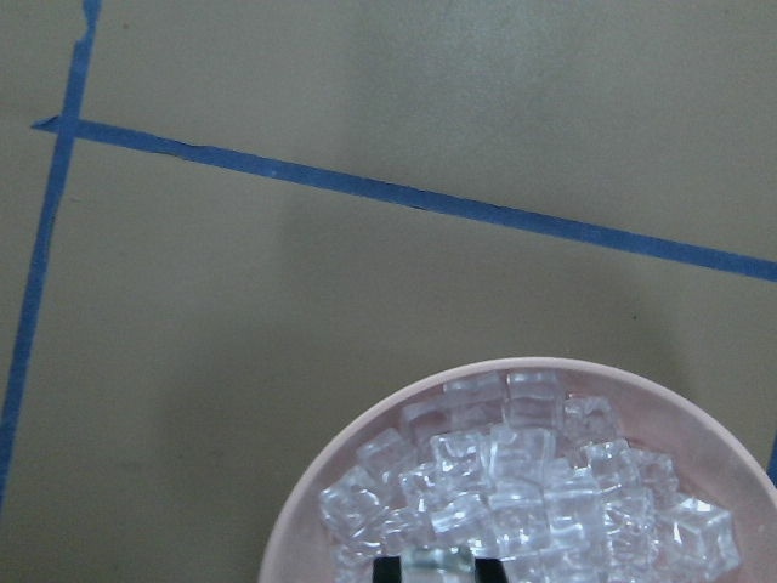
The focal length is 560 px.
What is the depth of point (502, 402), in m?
0.233
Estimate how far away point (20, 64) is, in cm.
30.1
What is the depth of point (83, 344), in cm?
30.4
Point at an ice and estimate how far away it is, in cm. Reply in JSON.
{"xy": [695, 533], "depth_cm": 23.1}
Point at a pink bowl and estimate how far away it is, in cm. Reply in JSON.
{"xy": [719, 470], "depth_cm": 21.7}
